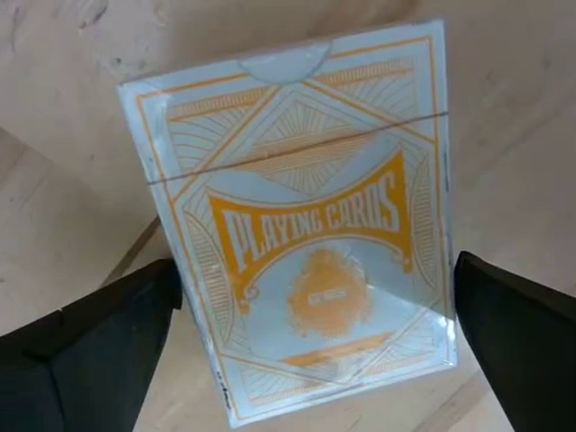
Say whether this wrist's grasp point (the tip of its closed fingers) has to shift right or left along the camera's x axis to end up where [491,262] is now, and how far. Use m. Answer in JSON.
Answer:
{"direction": "right", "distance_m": 0.044}

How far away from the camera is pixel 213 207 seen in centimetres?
7.8

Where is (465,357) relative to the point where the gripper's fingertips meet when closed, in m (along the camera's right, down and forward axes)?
(0.042, 0.023, 0.003)

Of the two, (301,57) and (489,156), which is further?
(489,156)

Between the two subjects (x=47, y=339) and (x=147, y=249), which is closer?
(x=47, y=339)

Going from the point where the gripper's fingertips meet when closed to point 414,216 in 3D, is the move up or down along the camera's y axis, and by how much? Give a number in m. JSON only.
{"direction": "up", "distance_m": 0.017}

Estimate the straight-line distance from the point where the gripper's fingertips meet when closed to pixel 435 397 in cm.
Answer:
5.1

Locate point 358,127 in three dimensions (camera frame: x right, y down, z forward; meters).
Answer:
(0.014, -0.017, 0.077)

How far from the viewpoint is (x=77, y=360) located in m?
0.063

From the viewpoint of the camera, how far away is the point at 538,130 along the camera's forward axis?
3.58 inches

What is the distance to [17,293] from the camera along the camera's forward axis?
8.9cm

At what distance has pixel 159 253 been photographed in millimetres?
91

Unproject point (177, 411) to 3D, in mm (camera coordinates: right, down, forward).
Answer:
(-31, 54, 107)

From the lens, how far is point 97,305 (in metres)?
0.075

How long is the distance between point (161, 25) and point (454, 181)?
0.072 m

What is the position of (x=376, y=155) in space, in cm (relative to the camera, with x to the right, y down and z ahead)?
(1.8, -1.2, 7.9)

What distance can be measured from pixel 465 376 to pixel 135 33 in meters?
0.123

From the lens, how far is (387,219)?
8.4cm

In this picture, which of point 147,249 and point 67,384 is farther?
point 147,249

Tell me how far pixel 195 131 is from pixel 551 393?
3.26 inches

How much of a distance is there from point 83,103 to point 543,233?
11.3cm

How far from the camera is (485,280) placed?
90mm

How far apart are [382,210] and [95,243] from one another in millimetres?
64

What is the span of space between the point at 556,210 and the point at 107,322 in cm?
10.7

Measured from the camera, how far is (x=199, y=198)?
0.253 ft
